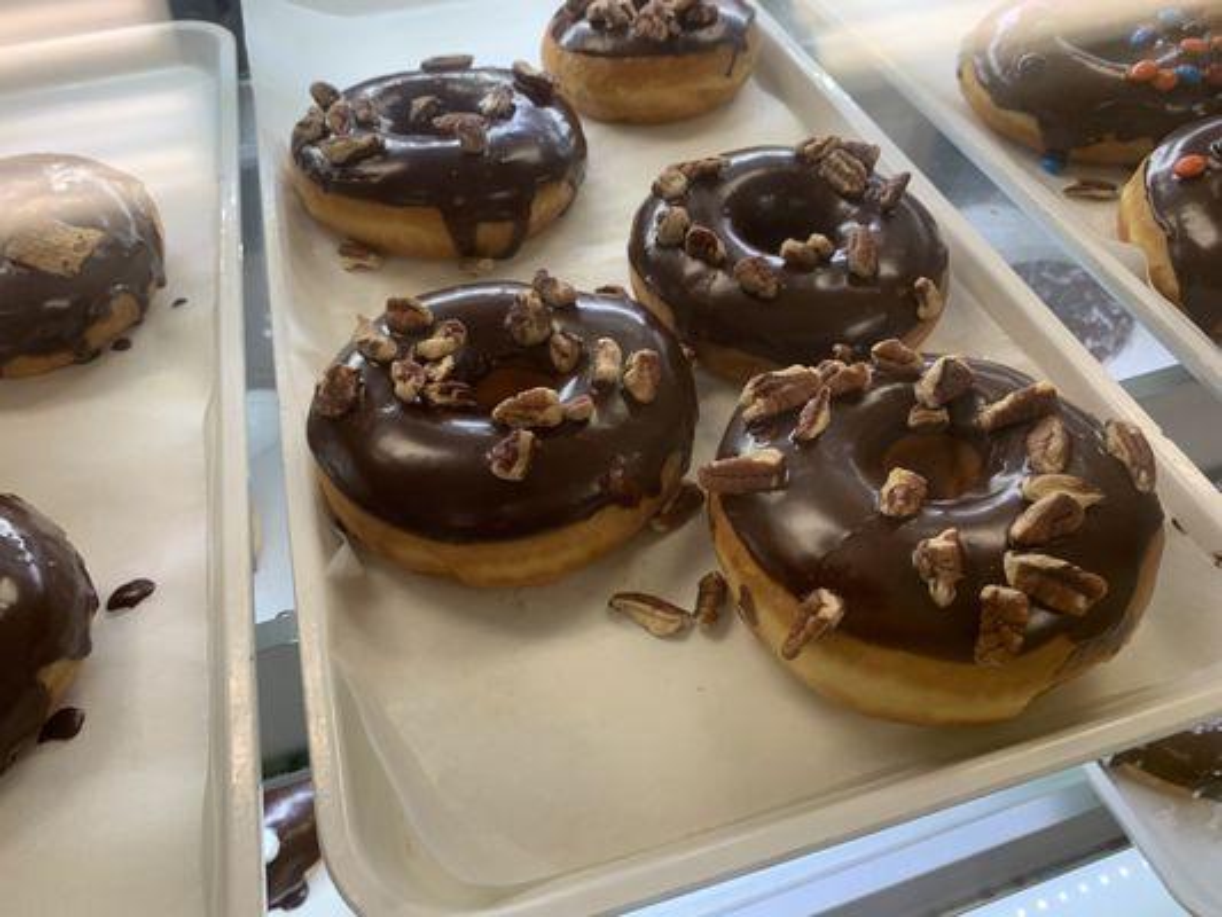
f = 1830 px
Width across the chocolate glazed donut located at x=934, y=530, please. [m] 0.094m
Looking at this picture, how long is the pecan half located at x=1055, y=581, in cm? 2.1cm
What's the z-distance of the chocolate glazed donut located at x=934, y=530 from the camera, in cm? 37.4cm
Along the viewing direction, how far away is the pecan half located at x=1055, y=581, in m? 0.365m
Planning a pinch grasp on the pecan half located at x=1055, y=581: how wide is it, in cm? 1.0cm
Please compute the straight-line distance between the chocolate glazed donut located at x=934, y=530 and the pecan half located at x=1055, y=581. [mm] 26mm
